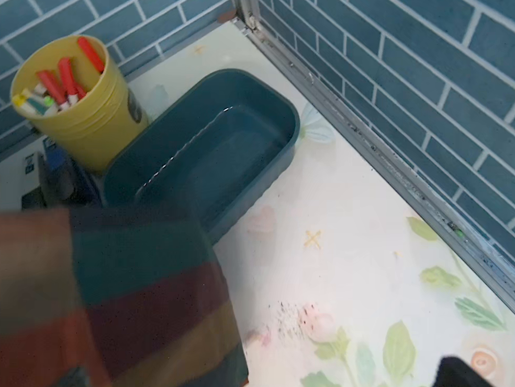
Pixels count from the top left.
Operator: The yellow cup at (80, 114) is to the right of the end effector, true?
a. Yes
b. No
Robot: b.
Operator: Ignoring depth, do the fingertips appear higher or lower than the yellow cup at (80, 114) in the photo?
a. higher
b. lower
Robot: b.
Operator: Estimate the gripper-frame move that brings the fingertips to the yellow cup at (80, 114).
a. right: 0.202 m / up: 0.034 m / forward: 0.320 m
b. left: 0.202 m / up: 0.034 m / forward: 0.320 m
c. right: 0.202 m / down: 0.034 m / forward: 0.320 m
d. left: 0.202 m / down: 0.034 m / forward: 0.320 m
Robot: d.
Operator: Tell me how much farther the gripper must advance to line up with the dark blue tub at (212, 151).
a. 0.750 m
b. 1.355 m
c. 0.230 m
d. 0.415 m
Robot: d.
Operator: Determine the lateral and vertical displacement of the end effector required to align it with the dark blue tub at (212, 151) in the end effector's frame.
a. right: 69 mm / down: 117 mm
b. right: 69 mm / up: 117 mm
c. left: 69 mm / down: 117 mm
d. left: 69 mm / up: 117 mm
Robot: c.
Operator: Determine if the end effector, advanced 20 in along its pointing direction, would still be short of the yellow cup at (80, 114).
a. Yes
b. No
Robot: b.
